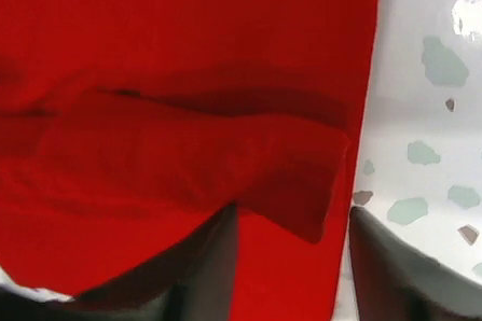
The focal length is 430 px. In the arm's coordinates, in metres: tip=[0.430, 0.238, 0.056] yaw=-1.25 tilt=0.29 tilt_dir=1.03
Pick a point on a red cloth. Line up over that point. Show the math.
Red cloth: at (223, 9)
Spot straight below the gripper: (296, 194)
Offset right in the picture ≈ -0.030 m
Offset up in the picture ≈ 0.058 m
Picture right, in the arm's axes = (cos(yaw), sin(yaw)) = (cos(-1.25), sin(-1.25)) = (0.315, -0.949)
Picture up, in the arm's axes = (-sin(yaw), cos(yaw)) = (0.949, 0.315)
Move = offset right × picture right + offset up × picture up = -0.030 × (0.315, -0.949) + 0.058 × (0.949, 0.315) = (0.046, 0.047) m
Goal = tip + move = (0.430, 0.238) + (0.046, 0.047) = (0.476, 0.285) m
Distance to move = √(0.046² + 0.047²) = 0.066 m
Lined up to begin with (within 0.02 m)? 0.066 ≥ 0.02, so no
